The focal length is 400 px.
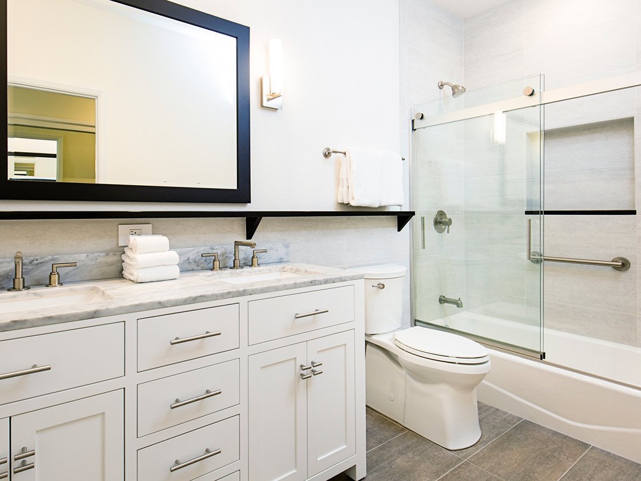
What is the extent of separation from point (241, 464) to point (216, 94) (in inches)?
58.3

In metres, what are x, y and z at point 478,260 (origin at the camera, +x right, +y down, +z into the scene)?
(0.94, 0.12, 2.46)

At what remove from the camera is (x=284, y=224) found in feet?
6.68

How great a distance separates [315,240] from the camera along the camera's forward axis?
85.3 inches

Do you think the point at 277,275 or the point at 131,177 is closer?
the point at 131,177

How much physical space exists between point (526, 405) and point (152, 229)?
6.84 feet

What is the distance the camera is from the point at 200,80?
1714mm

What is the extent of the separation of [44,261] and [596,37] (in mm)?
3199

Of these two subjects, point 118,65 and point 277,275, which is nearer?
point 118,65

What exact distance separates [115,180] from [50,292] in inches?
18.7

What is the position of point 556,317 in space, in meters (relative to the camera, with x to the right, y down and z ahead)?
(1.55, 0.51, 2.75)

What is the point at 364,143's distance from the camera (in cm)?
239

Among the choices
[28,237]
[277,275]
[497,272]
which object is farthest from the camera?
[497,272]

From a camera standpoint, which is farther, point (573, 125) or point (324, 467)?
point (573, 125)

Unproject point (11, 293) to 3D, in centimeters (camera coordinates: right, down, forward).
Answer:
(-99, 17, 120)

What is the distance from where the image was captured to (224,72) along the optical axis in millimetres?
1781

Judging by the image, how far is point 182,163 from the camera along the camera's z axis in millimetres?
1662

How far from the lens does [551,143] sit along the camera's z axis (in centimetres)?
279

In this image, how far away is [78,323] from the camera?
3.17 feet

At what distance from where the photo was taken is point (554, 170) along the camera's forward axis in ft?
9.11

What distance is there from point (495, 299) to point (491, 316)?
0.36ft

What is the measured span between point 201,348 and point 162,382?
14 cm

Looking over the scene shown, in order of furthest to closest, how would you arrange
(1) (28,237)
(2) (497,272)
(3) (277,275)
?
(2) (497,272) → (3) (277,275) → (1) (28,237)
